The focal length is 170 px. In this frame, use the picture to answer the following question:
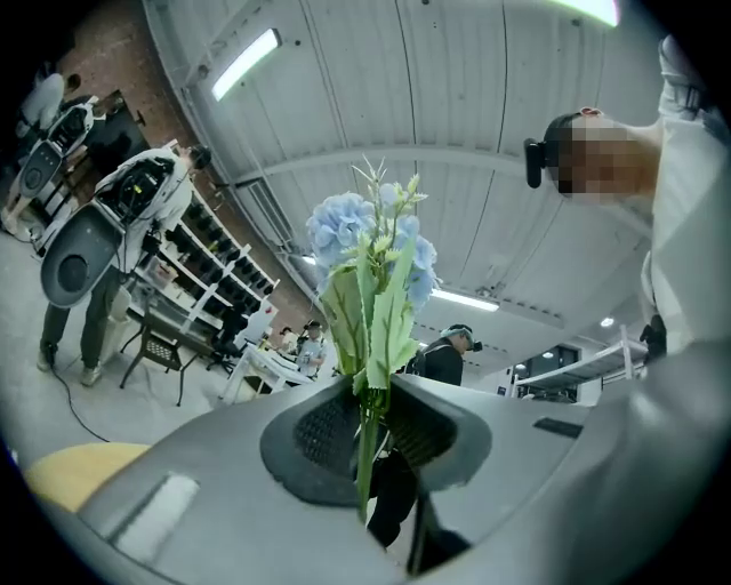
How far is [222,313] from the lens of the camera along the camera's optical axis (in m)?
2.39

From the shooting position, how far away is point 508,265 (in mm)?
1787

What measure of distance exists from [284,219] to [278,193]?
1.556ft

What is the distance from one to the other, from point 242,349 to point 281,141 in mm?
3299

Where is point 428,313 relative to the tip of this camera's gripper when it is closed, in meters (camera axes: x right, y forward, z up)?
(1.315, 3.534, -0.471)

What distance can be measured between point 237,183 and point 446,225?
353.8 cm

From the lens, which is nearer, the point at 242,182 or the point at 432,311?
the point at 242,182

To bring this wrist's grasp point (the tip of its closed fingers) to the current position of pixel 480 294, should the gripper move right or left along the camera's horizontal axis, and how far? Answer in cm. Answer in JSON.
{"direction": "right", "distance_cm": 132.9}

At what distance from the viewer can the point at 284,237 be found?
309.5 cm

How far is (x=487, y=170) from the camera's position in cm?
115.9

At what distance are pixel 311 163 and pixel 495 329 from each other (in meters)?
4.08

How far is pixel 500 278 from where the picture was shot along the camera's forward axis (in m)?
2.00

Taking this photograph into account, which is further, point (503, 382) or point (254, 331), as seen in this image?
point (503, 382)

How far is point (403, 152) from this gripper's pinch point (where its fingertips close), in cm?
174.6

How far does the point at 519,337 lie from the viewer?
2751mm

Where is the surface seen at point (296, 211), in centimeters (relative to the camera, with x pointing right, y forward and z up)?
(-125.9, 276.2, 136.6)

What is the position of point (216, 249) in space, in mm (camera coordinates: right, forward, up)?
(-2382, 2171, 629)

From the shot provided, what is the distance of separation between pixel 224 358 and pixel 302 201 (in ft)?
9.83

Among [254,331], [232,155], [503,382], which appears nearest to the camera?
[232,155]

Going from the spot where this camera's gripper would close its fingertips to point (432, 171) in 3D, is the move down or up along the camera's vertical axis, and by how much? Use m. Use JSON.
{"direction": "up", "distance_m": 1.182}

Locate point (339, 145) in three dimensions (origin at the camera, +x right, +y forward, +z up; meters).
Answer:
(-0.307, 1.540, 1.557)

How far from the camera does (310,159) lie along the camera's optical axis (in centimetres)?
163.3

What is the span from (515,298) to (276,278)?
187.34 inches

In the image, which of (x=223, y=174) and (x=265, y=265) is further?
(x=265, y=265)

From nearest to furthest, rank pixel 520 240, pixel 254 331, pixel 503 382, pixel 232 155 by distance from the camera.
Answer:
1. pixel 520 240
2. pixel 232 155
3. pixel 254 331
4. pixel 503 382

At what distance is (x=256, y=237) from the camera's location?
318.9cm

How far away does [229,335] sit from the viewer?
7.100ft
